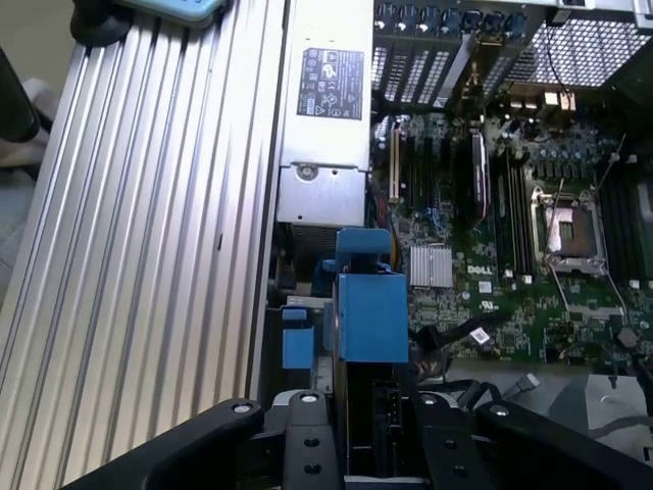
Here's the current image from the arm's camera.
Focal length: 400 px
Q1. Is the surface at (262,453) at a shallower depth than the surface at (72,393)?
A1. Yes.

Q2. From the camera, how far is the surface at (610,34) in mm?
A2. It's roughly 375 mm from the lens.

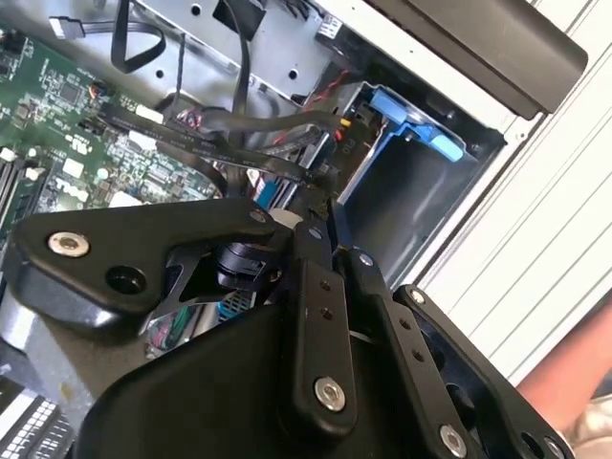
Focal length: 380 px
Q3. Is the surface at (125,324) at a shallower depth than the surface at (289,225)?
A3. Yes.

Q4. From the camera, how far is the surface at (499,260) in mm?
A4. It's roughly 380 mm from the lens.

